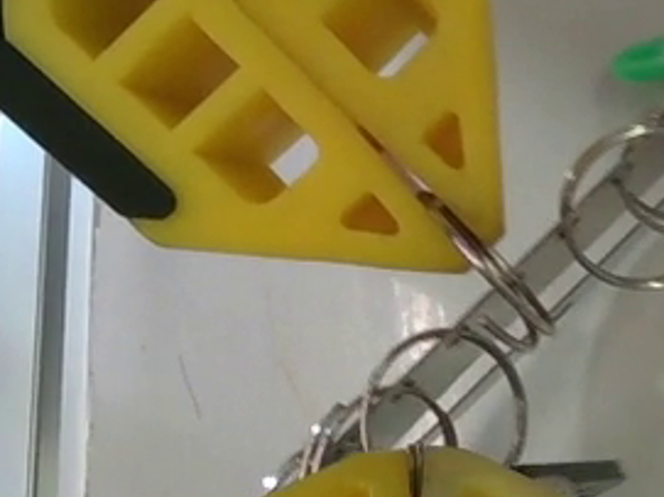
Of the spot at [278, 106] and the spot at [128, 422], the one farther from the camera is the spot at [128, 422].
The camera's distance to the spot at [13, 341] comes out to 0.27 m.
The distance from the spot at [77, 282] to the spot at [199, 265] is 0.04 m.
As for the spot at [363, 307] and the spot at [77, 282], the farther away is the spot at [77, 282].
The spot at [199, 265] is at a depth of 0.25 m.
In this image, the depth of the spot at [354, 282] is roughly 0.22 m.
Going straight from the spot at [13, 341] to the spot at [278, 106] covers 0.19 m.
